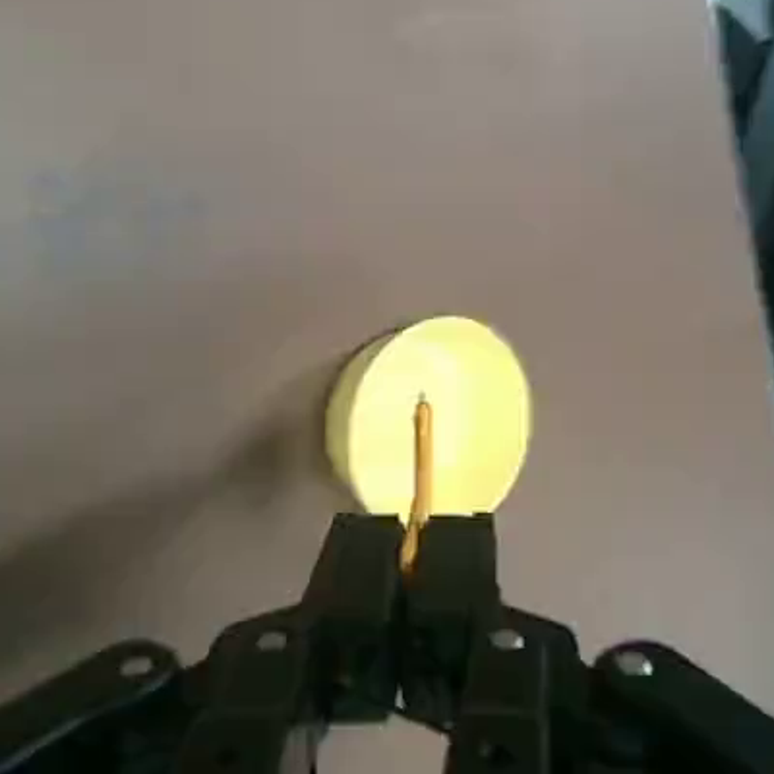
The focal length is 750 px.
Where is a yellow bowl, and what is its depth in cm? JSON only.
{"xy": [453, 360], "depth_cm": 43.9}
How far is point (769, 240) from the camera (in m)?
1.038
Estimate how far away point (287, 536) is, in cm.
38.7
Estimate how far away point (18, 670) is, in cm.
31.4
